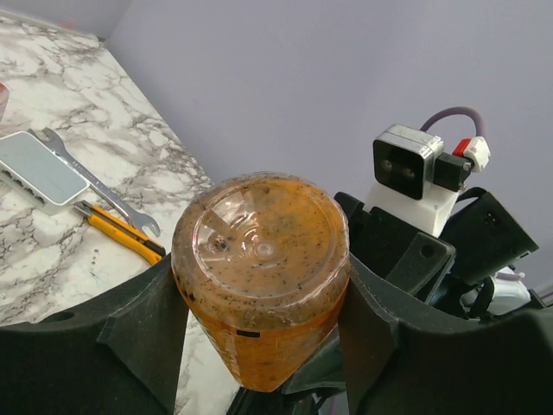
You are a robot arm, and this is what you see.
Q1. Depth of the spot at pixel <493, 124> from the viewer?
A1. Approximately 0.631 meters

Q2. What's the z-distance of the spot at pixel <182, 398> from the camera?
A2. Approximately 0.409 meters

Q3. the depth at the spot at pixel <253, 136>?
A3. Approximately 0.766 meters

Q4. Estimate, in the real 3D scene, the distance from the spot at pixel <493, 124> to the spot at pixel <182, 398>.
A4. Approximately 0.688 meters

Q5. Estimate the depth separation of the spot at pixel <229, 30> relative to the spot at pixel <353, 356>.
A5. Approximately 0.614 meters

Q6. Looking at this photo, what's the depth of the spot at pixel <486, 115>?
A6. Approximately 0.629 meters

